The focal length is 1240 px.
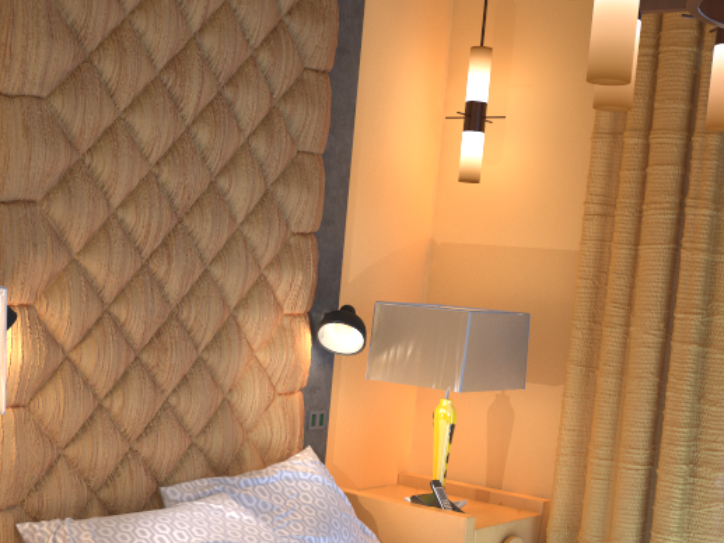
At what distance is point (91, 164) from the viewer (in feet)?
12.1

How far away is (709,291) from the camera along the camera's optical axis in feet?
14.9

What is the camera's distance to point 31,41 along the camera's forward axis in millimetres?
3443

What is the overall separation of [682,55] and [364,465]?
2.00m

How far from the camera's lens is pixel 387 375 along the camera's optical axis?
4.65 metres

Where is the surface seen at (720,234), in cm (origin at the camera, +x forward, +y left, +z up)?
(454, -128, 13)

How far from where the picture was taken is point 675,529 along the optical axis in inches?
177

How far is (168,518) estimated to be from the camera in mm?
3713

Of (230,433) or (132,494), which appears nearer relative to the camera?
(132,494)

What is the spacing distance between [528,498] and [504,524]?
0.32 meters

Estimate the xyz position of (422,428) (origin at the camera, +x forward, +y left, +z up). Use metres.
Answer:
(5.37, -0.26, -0.68)

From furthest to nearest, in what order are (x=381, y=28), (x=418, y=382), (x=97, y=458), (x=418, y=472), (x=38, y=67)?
(x=418, y=472) > (x=381, y=28) > (x=418, y=382) > (x=97, y=458) > (x=38, y=67)

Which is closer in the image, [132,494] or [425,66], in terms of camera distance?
[132,494]

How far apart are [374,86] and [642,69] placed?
1017 mm

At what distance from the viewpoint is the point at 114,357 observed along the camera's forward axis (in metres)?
3.77

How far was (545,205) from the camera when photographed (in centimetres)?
510

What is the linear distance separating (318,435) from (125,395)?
43.5 inches

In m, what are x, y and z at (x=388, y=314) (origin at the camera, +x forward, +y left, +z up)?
(4.68, -0.10, -0.16)

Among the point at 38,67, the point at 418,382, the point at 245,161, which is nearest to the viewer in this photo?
the point at 38,67

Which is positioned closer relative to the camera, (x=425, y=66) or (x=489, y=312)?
(x=489, y=312)

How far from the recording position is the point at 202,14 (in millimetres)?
4016

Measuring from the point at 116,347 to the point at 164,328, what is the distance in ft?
0.78

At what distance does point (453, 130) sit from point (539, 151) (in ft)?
1.39
